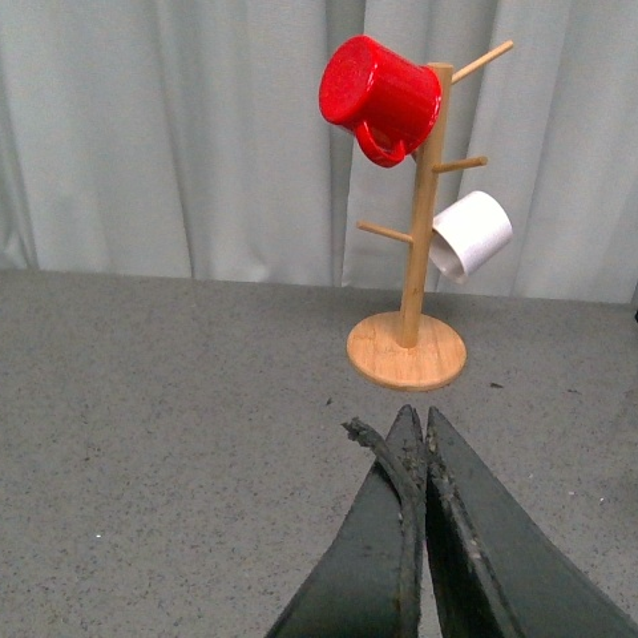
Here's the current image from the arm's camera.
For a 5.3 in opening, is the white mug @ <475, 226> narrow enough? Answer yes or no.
Yes
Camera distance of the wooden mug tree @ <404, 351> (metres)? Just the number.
0.562
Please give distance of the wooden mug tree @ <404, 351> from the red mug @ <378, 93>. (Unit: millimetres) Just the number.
272
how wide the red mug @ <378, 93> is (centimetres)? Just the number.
9.1
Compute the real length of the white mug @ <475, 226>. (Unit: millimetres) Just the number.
90
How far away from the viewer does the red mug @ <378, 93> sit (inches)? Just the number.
14.5
